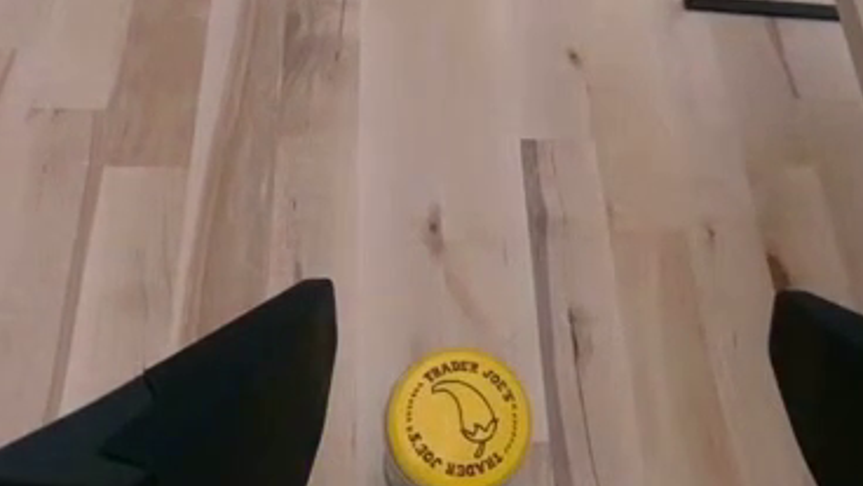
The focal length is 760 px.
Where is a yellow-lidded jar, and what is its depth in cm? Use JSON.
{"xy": [460, 405], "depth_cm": 25.2}
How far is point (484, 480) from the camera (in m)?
0.244
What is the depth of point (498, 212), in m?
0.410
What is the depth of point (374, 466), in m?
0.345
